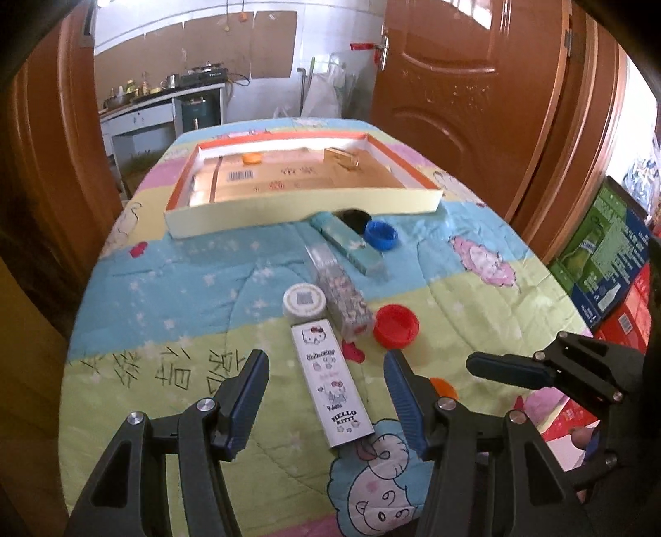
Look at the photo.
### Please report the distance between the lens and the gold box at 343,159. Use inches. Just the number.
13.0

### Is the teal box at 349,241 less than 3.9 inches out from the lens? Reply YES or NO.
NO

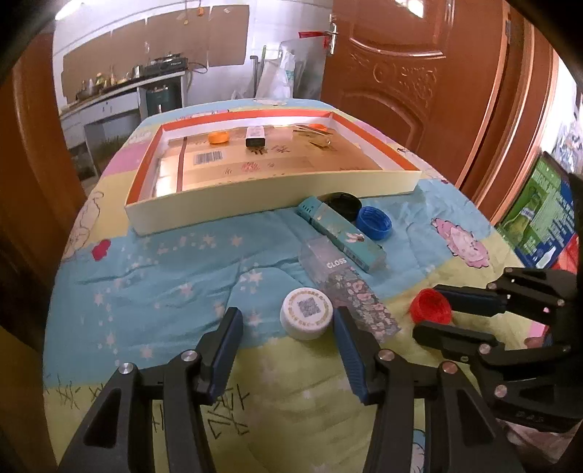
### Please report the distance between the lens and the white cap at 306,313. Use inches. Just the number.
4.7

### Is the patterned cloth at 163,269 less than 3 inches out from the lens? Reply YES or NO.
NO

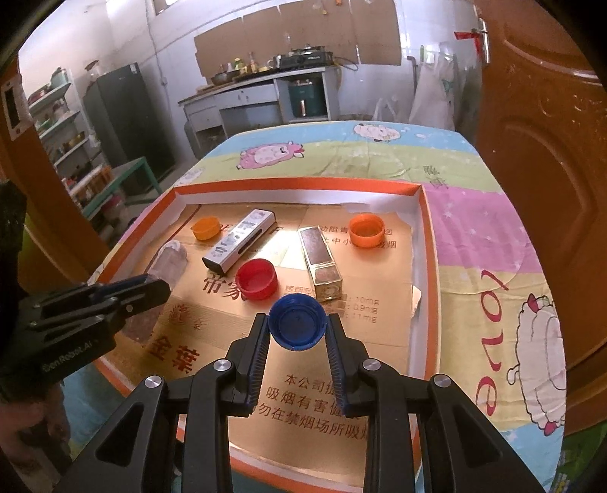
### Please report the distance between the lens and the blue plastic bottle cap at 297,322. Use inches. Just the number.
4.8

### Is the spot at 381,204 less than 20 inches out from the lens? Reply YES or NO.
YES

